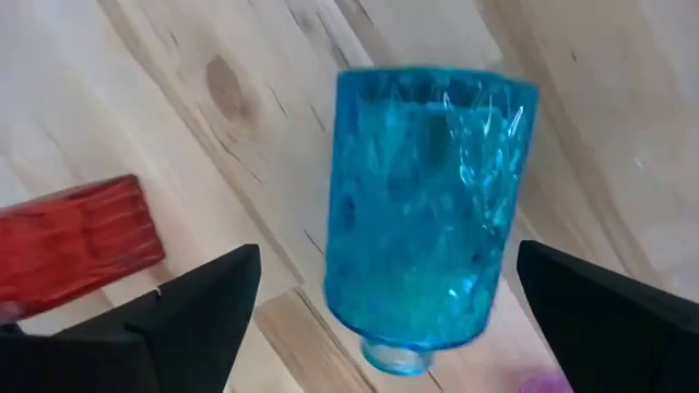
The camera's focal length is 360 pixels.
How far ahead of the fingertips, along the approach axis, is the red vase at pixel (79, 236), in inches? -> 2.0 inches
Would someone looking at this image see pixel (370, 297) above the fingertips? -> nope
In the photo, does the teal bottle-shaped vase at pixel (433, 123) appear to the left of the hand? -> nope
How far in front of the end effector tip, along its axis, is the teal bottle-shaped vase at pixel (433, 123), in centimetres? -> 0.5 centimetres
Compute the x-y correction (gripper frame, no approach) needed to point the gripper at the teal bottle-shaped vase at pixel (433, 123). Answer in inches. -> right: 0.4 inches and up: 1.6 inches
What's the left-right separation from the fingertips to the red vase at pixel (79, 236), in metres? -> left: 0.140 metres
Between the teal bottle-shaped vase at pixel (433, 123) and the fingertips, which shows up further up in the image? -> the teal bottle-shaped vase at pixel (433, 123)
